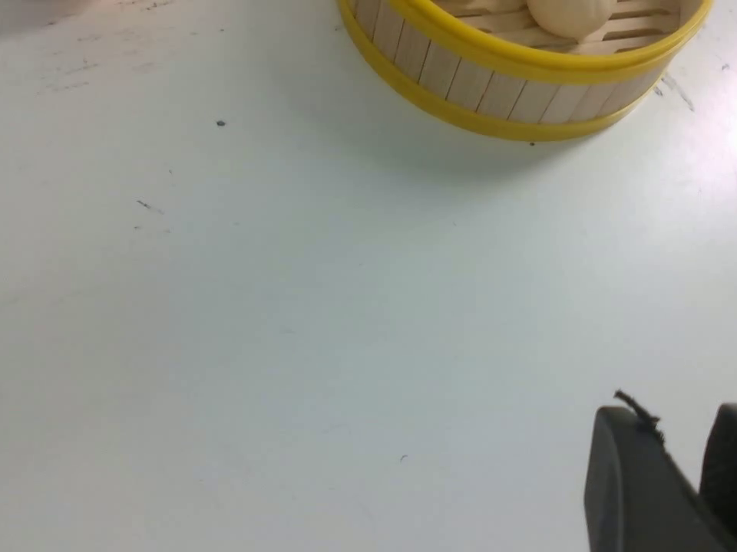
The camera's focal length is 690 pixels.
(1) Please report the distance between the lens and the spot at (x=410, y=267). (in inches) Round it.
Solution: 14
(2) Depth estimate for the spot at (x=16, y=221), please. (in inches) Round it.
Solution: 14
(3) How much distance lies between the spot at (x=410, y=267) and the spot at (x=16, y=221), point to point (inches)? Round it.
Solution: 8
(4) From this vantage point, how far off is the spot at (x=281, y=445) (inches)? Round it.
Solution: 13
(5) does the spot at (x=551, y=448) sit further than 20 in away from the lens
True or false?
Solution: False.
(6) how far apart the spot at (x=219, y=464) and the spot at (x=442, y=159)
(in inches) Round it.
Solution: 8
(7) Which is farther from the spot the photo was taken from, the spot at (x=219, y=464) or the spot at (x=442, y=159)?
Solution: spot at (x=442, y=159)
